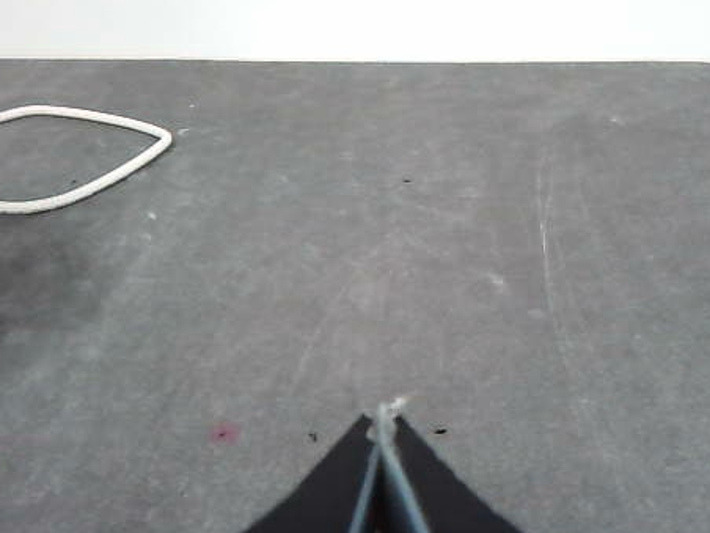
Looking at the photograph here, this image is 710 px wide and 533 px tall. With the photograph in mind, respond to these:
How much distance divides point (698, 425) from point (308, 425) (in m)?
0.164

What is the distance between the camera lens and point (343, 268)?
397 mm

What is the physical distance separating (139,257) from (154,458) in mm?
157

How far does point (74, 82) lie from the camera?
0.666 m

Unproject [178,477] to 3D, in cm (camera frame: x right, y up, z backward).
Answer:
(-6.7, -8.0, -27.0)

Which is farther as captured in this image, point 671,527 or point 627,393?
point 627,393

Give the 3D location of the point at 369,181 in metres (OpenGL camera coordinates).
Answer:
(0.011, 0.059, -0.495)

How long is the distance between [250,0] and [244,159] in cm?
25.6

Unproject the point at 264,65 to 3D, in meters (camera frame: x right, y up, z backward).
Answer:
(-0.089, 0.200, -0.721)

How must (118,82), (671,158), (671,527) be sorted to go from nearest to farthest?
(671,527) < (671,158) < (118,82)

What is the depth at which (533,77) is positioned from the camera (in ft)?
2.273

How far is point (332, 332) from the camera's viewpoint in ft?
1.139

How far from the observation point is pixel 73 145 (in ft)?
1.780

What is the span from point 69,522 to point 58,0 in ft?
1.965

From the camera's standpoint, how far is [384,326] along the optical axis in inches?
13.81

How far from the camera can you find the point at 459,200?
0.469 meters

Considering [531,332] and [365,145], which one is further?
[365,145]

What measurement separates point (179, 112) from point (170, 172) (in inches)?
4.64

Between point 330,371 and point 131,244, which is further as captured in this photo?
point 131,244

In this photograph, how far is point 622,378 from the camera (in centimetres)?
31.6

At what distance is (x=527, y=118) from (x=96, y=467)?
453 millimetres

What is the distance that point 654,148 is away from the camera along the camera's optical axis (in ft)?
1.776

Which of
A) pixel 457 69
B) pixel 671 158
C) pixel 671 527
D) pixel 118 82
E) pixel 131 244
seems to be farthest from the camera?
pixel 457 69
